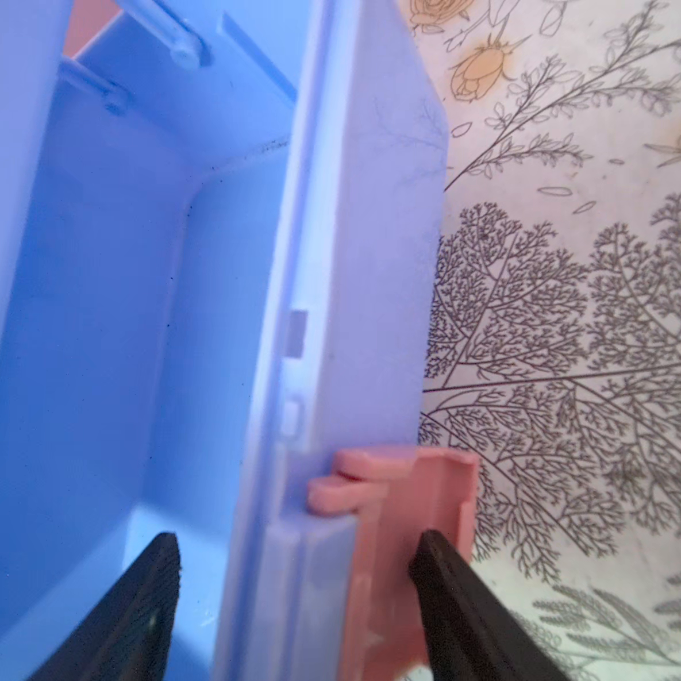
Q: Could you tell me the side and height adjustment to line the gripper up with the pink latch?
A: right: 1.9 centimeters, down: 0.3 centimeters
